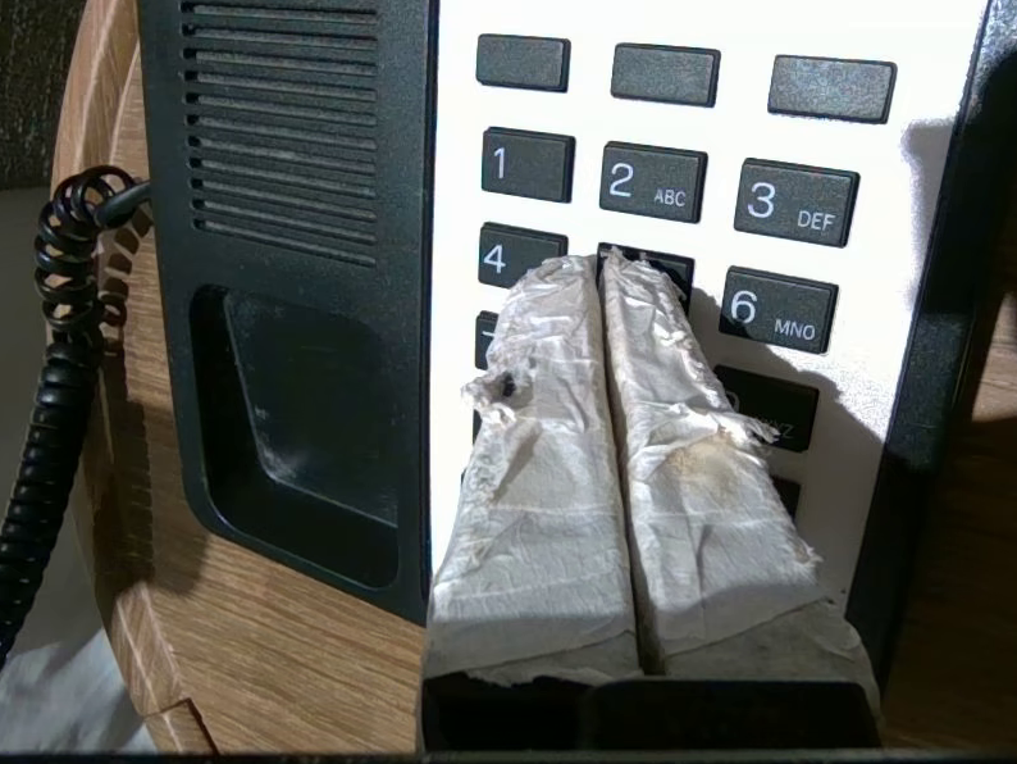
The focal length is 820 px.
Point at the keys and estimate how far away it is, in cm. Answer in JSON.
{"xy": [669, 183], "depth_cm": 11.6}
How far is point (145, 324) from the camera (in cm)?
21.2
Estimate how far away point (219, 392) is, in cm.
18.1
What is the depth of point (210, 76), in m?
0.155
